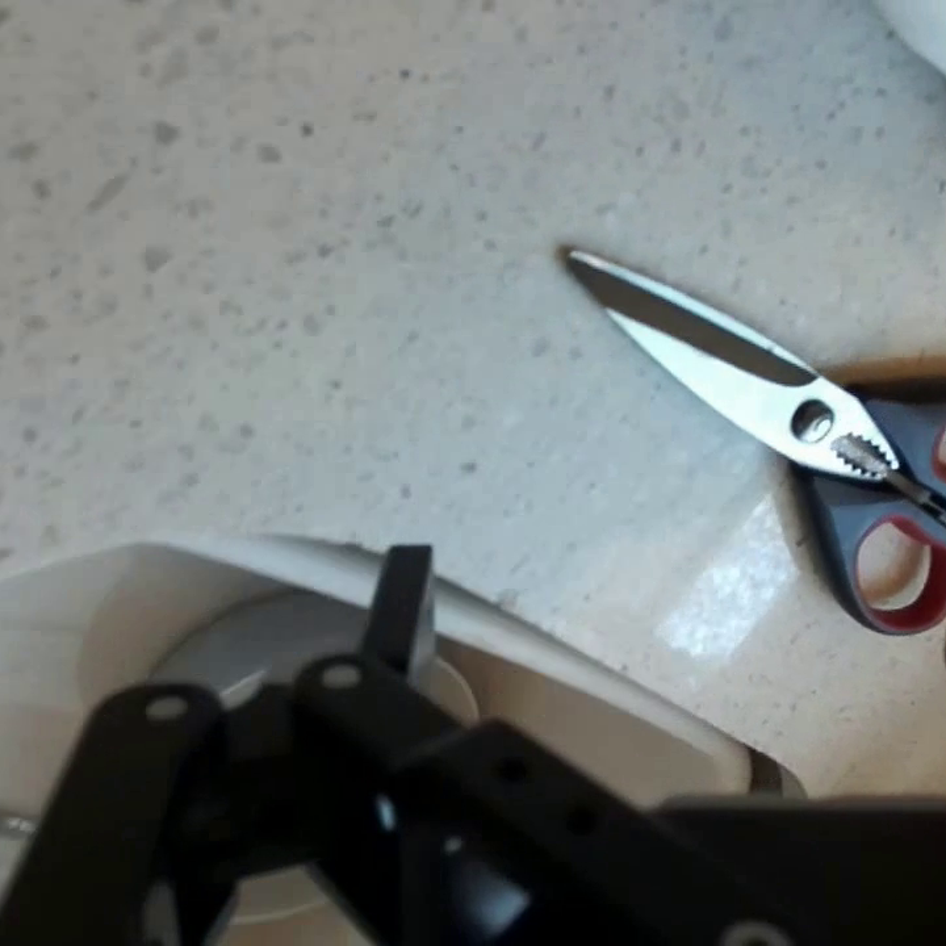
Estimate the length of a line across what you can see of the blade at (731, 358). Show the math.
Physical size ≈ 2.1 cm
Endpoints: (703, 400), (752, 330)
Size in the image = √((752 - 703)² + (400 - 330)²) = 85 px
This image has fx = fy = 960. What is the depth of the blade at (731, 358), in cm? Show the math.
Depth = focal length × physical size / size in the image = 960 × 2.1 / 85 = 23.7 cm
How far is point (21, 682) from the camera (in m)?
0.434
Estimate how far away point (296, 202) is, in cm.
17.1
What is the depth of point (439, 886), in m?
0.099
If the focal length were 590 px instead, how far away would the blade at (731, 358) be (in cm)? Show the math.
Depth = focal length × physical size / size in the image = 590 × 2.1 / 85 = 14.6 cm
